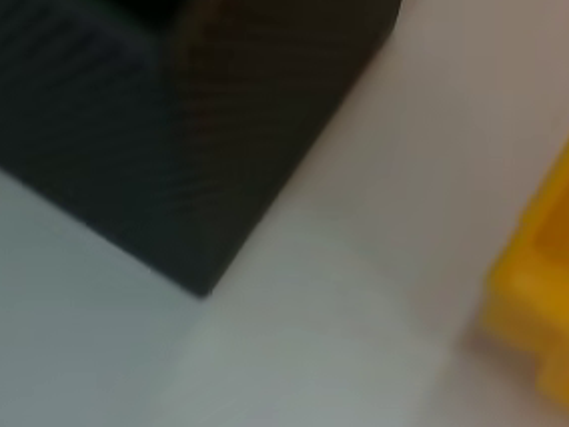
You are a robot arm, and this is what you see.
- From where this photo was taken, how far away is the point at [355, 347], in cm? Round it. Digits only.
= 24
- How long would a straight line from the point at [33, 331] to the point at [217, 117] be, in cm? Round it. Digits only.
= 8
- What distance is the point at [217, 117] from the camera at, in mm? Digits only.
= 171
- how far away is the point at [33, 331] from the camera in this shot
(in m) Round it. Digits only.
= 0.23
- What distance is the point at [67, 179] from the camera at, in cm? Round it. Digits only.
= 22
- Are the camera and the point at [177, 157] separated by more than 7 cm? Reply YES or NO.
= YES
